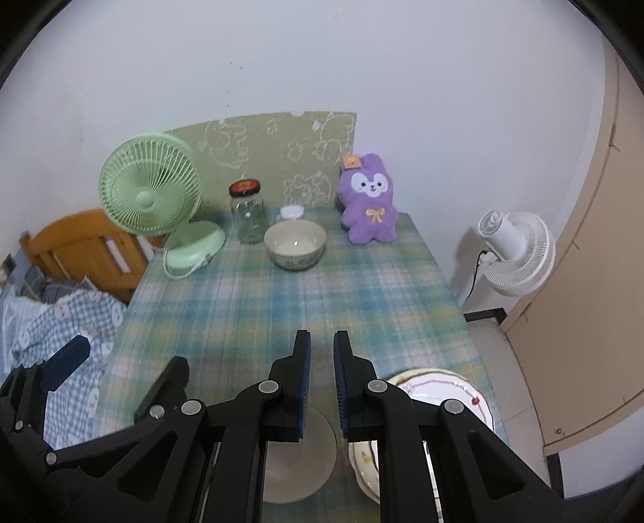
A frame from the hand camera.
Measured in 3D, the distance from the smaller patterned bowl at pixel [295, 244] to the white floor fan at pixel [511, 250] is 62.2 centimeters.
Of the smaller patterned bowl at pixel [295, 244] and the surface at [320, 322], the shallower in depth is the surface at [320, 322].
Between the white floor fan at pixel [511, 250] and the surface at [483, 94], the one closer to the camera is the surface at [483, 94].
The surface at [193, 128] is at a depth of 47.4 centimeters.
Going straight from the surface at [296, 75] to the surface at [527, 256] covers 78.8 centimeters.
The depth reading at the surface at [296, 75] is 41.8 centimeters.
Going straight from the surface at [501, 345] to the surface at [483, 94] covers 131.1 centimeters.
